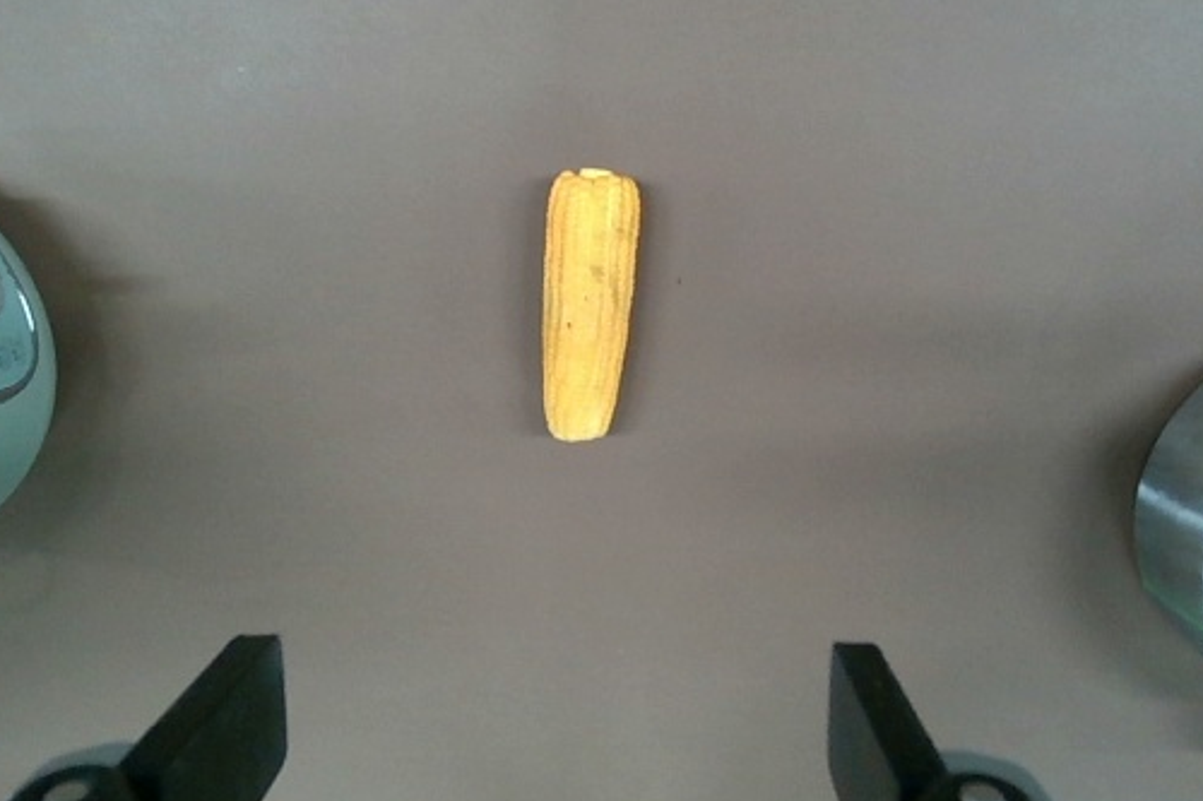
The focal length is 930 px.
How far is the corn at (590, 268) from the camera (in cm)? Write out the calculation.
Actual size ≈ 15.3 cm
Edge pixels: (580, 437), (596, 168)
Size in pixels = √((596 - 580)² + (437 - 168)²) = 269 px
Depth = focal length · actual size / size in pixels = 930 · 15.3 / 269 = 52.9 cm
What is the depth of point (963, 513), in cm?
57.8
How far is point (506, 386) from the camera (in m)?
0.564
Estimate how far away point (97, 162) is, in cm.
53.7
